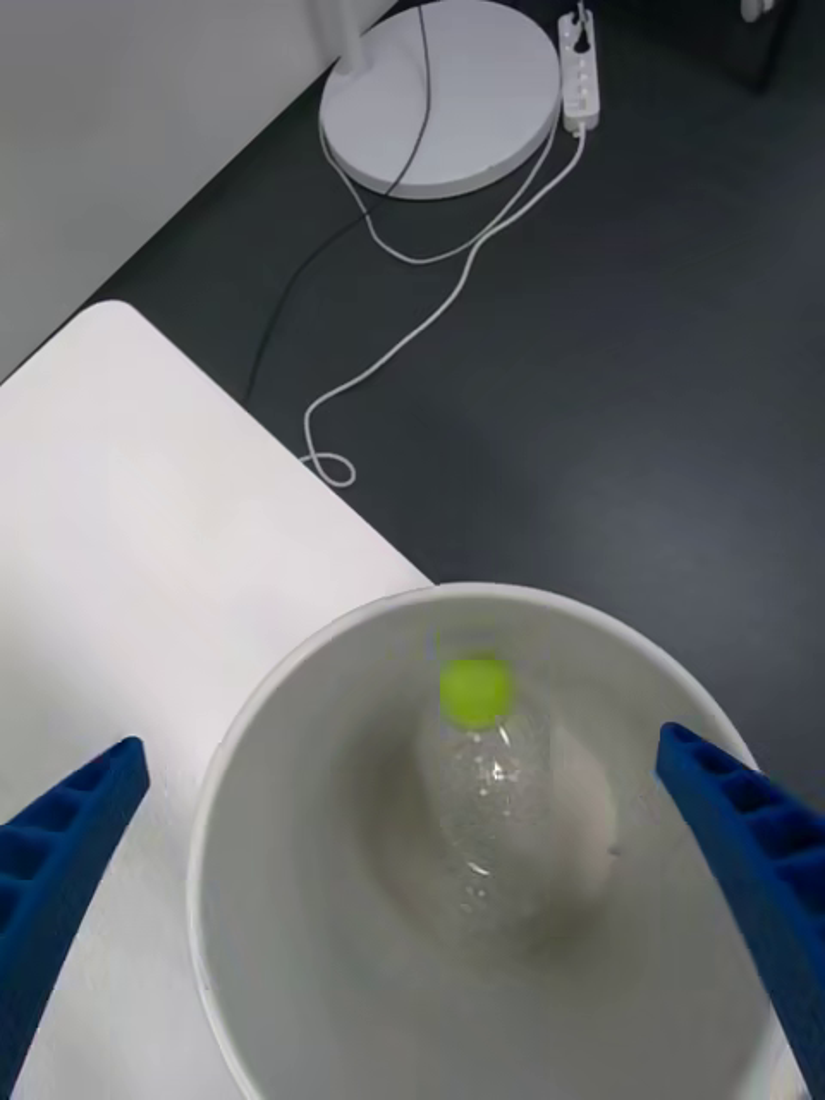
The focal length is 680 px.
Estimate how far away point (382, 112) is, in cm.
154.9
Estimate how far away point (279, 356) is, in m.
1.43
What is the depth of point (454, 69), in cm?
155.4
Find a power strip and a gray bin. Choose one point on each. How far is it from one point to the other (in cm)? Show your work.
Power strip: at (580, 69), depth ≈ 149.6 cm
Gray bin: at (293, 894), depth ≈ 30.6 cm
Offset in the image plane ≈ 132.1 cm
Depth offset = 149.6 - 30.6 = 119.0 cm
Total distance = sqrt(offset in the image plane^2 + depth offset^2) = sqrt(132.1^2 + 119.0^2) = 177.8 cm
